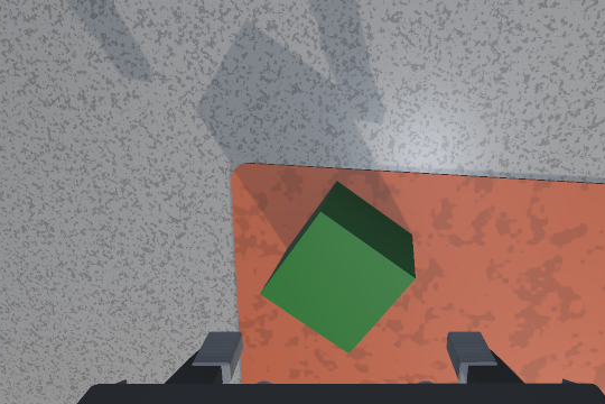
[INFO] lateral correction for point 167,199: left 7.9 centimetres
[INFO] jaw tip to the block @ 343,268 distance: 2.4 centimetres
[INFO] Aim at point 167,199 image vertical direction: up
